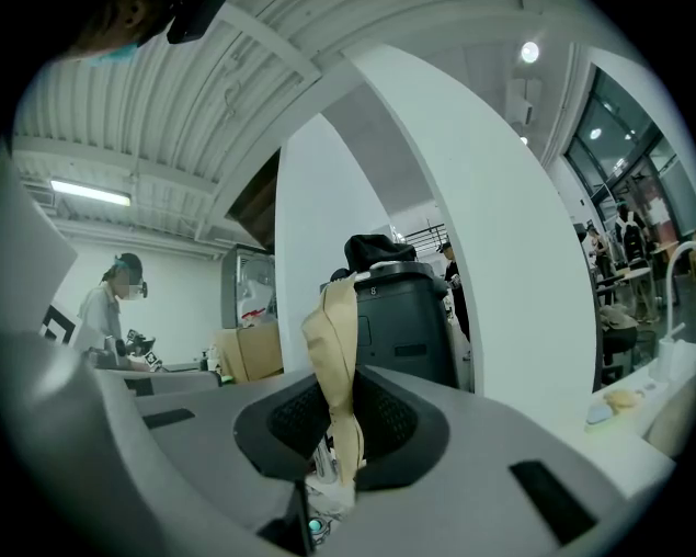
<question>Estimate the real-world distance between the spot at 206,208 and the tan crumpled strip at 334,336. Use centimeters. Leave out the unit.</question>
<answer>254.0</answer>
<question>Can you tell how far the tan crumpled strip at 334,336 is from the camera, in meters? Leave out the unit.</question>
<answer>0.086</answer>
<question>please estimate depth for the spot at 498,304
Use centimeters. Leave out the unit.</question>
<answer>19.0</answer>
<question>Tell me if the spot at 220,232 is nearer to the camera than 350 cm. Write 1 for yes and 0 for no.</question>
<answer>1</answer>
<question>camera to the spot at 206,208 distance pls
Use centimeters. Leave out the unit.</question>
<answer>163.8</answer>
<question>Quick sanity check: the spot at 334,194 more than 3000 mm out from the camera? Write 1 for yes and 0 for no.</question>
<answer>0</answer>
